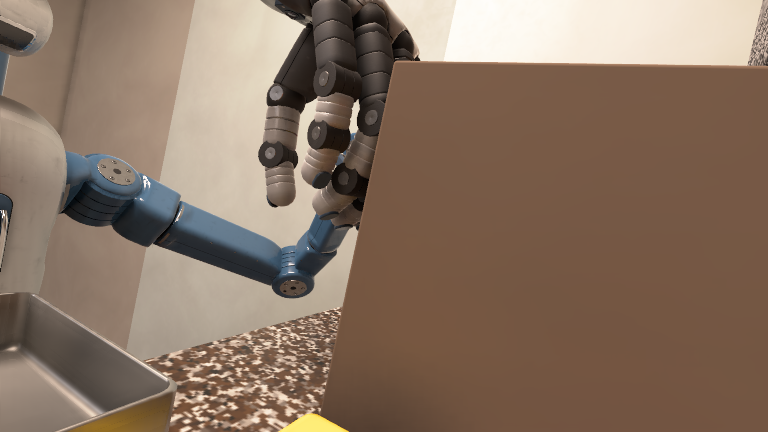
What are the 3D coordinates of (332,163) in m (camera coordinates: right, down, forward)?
(-0.030, -0.030, 0.216)

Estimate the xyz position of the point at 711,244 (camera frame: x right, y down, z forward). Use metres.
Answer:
(0.114, 0.010, 0.130)

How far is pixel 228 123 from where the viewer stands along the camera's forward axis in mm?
1559

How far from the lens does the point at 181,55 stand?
68.39 inches

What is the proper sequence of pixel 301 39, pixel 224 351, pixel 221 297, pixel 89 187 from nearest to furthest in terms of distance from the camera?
pixel 224 351
pixel 301 39
pixel 89 187
pixel 221 297

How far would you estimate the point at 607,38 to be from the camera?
35.24 inches

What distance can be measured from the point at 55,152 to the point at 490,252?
2.467ft

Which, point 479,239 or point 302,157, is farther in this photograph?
point 302,157

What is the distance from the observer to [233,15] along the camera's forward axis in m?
1.592

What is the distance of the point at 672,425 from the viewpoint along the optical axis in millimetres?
131

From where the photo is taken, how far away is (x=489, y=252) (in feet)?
0.536

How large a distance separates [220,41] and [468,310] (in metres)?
1.817

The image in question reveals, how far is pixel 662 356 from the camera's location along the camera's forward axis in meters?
0.134

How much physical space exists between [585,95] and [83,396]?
0.266m

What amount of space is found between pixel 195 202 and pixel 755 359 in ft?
5.795

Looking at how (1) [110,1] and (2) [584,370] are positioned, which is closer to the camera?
(2) [584,370]

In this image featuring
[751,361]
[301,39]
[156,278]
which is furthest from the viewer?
[156,278]

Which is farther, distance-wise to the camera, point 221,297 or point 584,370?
point 221,297

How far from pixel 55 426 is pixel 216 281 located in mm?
1479

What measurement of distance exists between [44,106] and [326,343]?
2.667 meters

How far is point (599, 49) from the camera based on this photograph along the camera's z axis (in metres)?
0.901

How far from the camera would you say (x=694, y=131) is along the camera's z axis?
135mm

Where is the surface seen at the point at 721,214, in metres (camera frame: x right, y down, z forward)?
(0.117, -0.001, 0.130)
